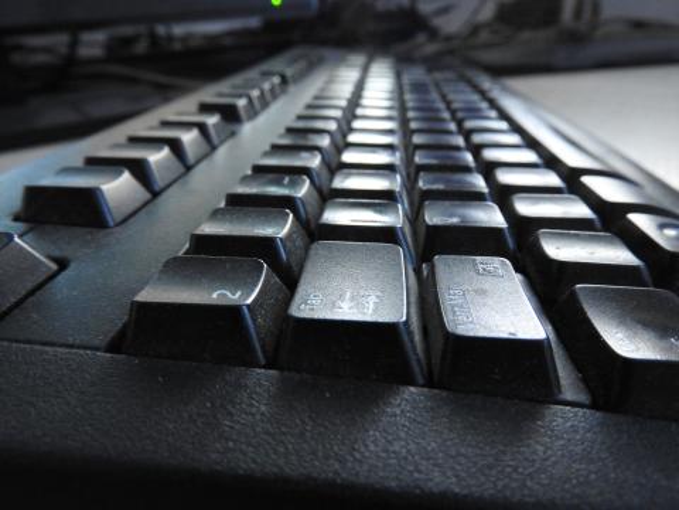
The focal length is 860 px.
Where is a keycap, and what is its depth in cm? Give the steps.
Position in the image: (208, 312)
Endpoints: (129, 320), (287, 303)
Size in pixels = √((287 - 129)² + (320 - 303)²) = 159 px
Physical size ≈ 1.9 cm
Depth = focal length · physical size / size in pixels = 860 · 1.9 / 159 = 10.3 cm
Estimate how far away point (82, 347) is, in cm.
10.2
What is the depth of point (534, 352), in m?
0.100
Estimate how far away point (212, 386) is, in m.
0.098
